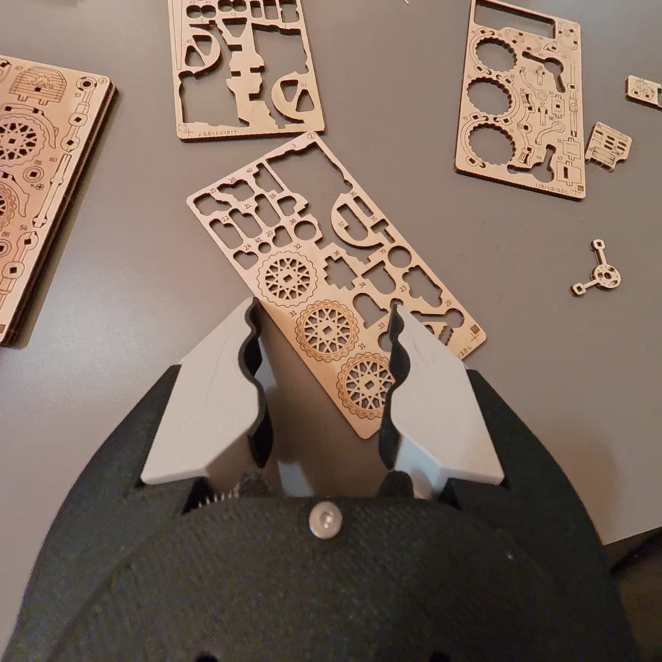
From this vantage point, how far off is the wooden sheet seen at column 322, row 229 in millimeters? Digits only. 165
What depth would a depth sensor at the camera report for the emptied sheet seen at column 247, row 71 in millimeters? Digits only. 181
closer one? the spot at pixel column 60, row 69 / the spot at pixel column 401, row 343 spot at pixel column 401, row 343
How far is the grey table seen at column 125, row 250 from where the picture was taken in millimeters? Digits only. 151
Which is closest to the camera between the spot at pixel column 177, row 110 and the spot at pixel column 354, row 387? spot at pixel column 354, row 387
